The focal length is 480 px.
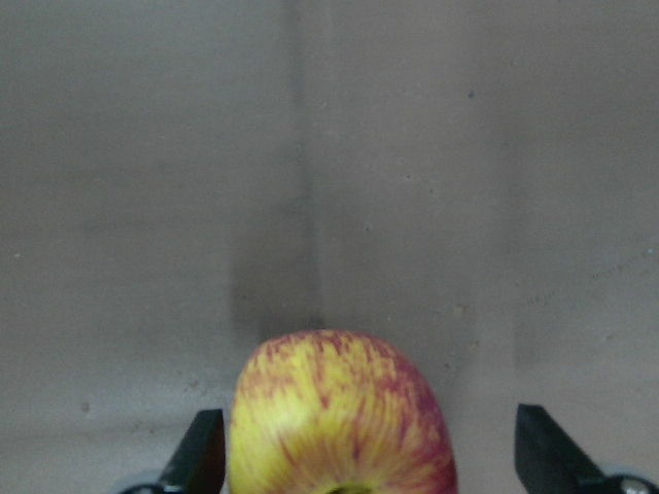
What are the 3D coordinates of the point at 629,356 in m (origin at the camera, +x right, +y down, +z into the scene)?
(0.107, 0.039, 0.171)

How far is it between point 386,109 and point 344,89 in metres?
0.016

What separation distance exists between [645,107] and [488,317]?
3.67 inches

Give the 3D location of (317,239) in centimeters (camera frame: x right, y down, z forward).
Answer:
(-0.5, -0.3, 16.8)

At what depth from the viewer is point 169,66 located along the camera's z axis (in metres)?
0.166

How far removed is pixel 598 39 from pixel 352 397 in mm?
153

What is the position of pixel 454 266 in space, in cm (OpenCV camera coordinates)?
(4.4, 0.6, 16.9)

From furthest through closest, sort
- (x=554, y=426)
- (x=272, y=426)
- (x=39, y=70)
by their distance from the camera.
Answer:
(x=39, y=70) → (x=554, y=426) → (x=272, y=426)

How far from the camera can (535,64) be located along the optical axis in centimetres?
16.8

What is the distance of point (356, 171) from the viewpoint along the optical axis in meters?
0.168

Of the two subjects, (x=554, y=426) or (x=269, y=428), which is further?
(x=554, y=426)

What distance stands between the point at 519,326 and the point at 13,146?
189mm

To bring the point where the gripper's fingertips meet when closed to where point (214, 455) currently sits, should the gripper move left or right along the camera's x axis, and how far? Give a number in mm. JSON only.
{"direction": "left", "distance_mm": 45}

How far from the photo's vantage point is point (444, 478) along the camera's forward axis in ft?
0.359

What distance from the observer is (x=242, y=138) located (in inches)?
6.57

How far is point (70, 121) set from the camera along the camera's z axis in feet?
0.546

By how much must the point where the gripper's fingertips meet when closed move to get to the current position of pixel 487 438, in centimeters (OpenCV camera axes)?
(4.4, 1.0, 1.0)

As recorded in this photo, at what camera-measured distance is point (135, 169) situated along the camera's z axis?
0.167 metres

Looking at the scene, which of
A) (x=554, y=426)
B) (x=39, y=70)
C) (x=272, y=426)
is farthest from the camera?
(x=39, y=70)

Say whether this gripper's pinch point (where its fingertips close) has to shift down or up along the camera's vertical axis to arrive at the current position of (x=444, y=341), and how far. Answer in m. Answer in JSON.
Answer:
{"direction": "up", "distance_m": 0.025}

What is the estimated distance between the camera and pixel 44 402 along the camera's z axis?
0.168 meters

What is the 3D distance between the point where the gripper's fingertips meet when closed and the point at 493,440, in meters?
0.049

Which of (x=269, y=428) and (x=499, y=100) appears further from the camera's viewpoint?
(x=499, y=100)

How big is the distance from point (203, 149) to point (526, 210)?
11.6 cm

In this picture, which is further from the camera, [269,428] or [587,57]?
[587,57]

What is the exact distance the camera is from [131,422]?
0.554ft

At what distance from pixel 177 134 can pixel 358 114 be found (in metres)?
0.064
